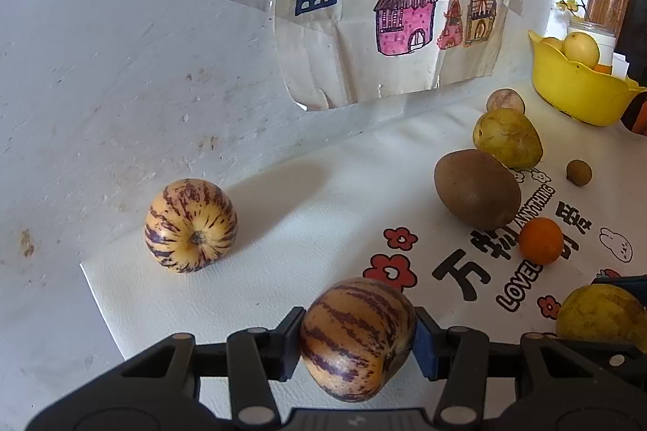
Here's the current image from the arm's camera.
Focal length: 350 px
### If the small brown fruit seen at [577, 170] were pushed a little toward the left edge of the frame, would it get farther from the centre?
no

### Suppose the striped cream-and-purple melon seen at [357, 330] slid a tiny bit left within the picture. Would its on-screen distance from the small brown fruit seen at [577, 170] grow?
yes

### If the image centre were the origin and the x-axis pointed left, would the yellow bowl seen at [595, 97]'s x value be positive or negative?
negative

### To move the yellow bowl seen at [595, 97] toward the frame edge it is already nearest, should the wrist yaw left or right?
left

